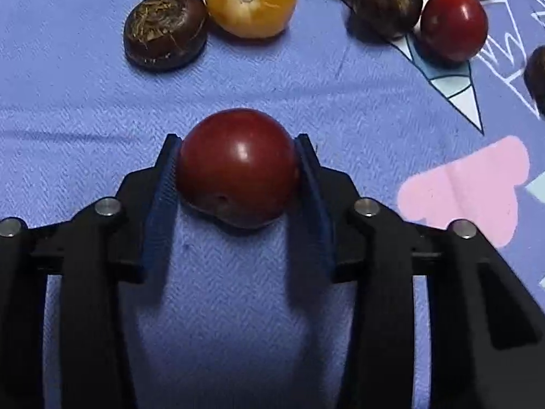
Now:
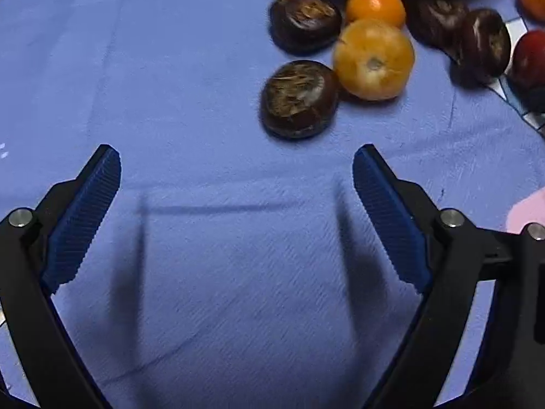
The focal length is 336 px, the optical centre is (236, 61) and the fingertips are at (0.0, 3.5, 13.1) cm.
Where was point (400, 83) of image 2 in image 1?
[277, 20]
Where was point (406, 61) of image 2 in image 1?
out of view
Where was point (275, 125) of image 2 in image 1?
[132, 52]
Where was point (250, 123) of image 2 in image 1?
[115, 52]
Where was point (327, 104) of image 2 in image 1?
[188, 32]
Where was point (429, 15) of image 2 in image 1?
out of view
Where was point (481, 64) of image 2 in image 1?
[382, 15]
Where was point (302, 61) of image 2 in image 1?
out of view
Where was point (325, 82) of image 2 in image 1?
[189, 10]
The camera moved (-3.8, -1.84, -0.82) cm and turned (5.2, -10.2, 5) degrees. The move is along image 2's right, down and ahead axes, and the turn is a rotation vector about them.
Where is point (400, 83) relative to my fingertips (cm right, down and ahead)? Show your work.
In image 1: (277, 20)
Lens distortion: too large to triangulate
Estimated depth ~ 15.1 cm
Right of the camera ~ 8.1 cm
Down from the camera ~ 1.1 cm
From the fingertips = (right, down, depth) - fingertips = (8.1, 1.1, 15.1) - (0.0, 3.5, 13.1) = (8.1, -2.4, 2.0) cm
If I closed now, would that point be between the fingertips? no
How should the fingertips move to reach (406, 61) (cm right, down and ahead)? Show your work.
In image 1: out of view, so can't triangulate
Estimated depth ~ 14.9 cm
Right of the camera ~ 8.3 cm
Down from the camera ~ 0.0 cm
From the fingertips = (right, down, depth) - fingertips = (8.3, 0.0, 14.9) - (0.0, 3.5, 13.1) = (8.3, -3.5, 1.8) cm
If I closed now, would that point be between the fingertips? no
